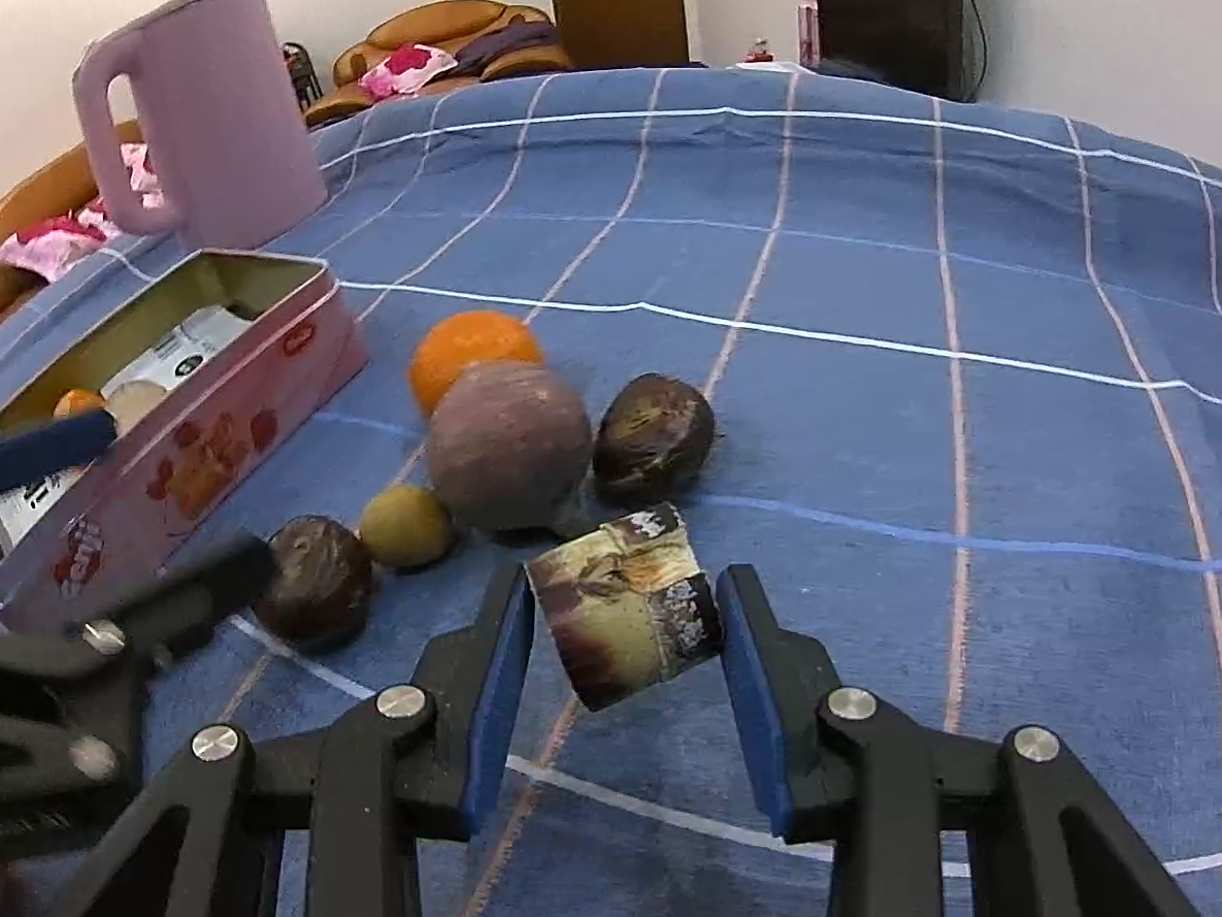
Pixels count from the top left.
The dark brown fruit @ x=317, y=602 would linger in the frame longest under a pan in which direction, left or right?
Left
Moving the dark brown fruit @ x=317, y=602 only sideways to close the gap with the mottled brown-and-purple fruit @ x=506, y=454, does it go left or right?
Right
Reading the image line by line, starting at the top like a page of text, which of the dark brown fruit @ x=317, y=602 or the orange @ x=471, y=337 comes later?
The dark brown fruit
